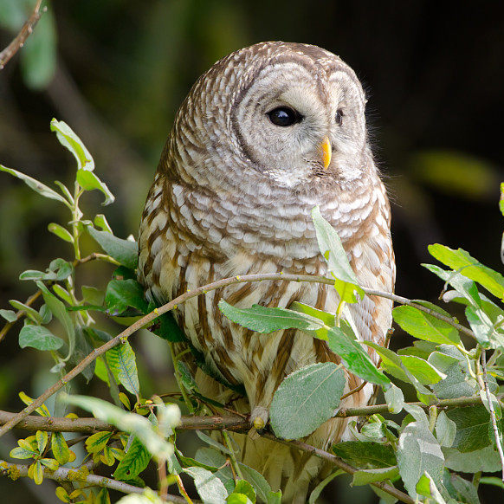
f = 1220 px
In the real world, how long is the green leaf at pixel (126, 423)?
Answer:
7.0 centimeters
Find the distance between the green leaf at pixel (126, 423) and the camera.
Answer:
70.9 centimeters
